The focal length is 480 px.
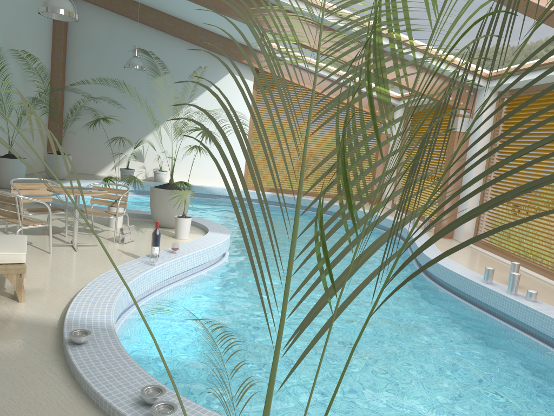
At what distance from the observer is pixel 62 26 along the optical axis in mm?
13334

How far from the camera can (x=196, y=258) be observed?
20.3ft

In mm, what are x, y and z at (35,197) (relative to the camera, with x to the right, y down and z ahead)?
(-3249, -135, 6467)

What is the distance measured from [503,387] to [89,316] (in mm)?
3486

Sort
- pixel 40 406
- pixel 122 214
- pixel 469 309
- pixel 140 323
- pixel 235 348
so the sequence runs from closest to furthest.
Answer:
pixel 40 406 < pixel 235 348 < pixel 140 323 < pixel 469 309 < pixel 122 214

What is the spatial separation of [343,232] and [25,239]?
746 cm

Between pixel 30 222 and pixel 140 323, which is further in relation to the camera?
pixel 30 222

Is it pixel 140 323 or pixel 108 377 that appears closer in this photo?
pixel 108 377

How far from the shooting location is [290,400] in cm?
350

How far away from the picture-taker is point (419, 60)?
1081 mm

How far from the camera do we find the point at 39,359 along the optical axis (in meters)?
3.16

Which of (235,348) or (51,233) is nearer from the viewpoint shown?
(235,348)

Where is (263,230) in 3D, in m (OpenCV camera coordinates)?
(-0.28, 0.47, 9.97)

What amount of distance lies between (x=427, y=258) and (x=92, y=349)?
18.5ft

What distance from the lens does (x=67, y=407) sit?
2.67 metres

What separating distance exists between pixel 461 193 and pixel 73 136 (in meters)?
10.8

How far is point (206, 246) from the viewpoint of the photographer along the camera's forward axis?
6.54 meters

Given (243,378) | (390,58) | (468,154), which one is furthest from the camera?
(468,154)

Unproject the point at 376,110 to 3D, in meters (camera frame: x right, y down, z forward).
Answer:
(2.99, -2.93, 14.45)

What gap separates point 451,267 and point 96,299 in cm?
493

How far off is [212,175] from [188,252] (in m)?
8.70

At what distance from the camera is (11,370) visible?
2987 millimetres

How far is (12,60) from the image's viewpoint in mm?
11155
